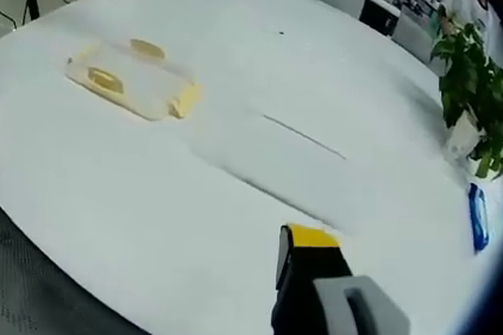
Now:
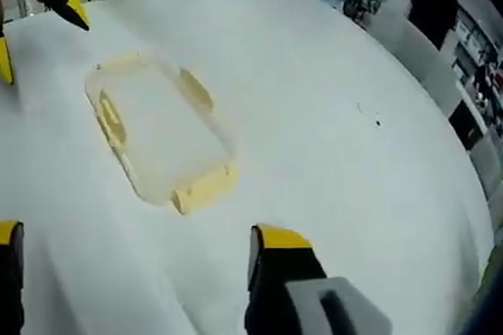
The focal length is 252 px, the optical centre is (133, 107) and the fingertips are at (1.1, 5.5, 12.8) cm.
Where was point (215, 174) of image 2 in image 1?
[187, 89]
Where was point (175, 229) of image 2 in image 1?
[182, 128]
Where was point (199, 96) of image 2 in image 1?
[151, 54]
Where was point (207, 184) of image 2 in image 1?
[186, 95]
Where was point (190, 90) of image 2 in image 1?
[142, 53]
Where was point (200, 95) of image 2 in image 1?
[151, 52]
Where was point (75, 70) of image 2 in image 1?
[51, 69]
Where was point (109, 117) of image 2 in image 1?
[104, 79]
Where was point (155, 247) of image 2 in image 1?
[178, 142]
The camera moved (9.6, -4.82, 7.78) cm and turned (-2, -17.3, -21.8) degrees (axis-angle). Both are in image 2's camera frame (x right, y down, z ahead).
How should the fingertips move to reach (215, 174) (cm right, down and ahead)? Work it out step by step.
Match in image 1: (187, 89)
Lens distortion: small
Without the rotation = (187, 89) rotated by (2, 17.3, 21.8) degrees = (278, 117)
Shift in x = 278 − 215 = 63 px
Pixels from centre = 278 − 133 = 145 px
Depth = (focal length × move right − pixels from centre × move ahead) ÷ shift = (252 × 9.6 − 145 × 7.78) ÷ 63 = (2419.2 − 1128.1) ÷ 63 = 1291.1 ÷ 63 = 20.5 cm
Right of the camera ≈ 7.2 cm
Down from the camera ≈ 5.8 cm
From the fingertips = (right, down, depth) − fingertips = (7.2, 5.8, 20.5) − (1.1, 5.5, 12.8) = (6.1, 0.3, 7.7) cm
Is that point where the fingertips would close? no
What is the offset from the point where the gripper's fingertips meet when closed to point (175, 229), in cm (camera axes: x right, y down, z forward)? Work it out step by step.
Match in image 1: (182, 128)
Lens distortion: large, but it has little effect on this depth
Without the rotation = (182, 128) rotated by (2, 17.3, 21.8) degrees = (255, 155)
Shift in x = 255 − 175 = 80 px
Pixels from centre = 255 − 133 = 122 px
Depth = (focal length × move right − pixels from centre × move ahead) ÷ shift = (252 × 9.6 − 122 × 7.78) ÷ 80 = (2419.2 − 949.16) ÷ 80 = 1470.04 ÷ 80 = 18.4 cm
Right of the camera ≈ 3.4 cm
Down from the camera ≈ 9.8 cm
From the fingertips = (right, down, depth) − fingertips = (3.4, 9.8, 18.4) − (1.1, 5.5, 12.8) = (2.3, 4.3, 5.6) cm
Is that point where the fingertips would close? no
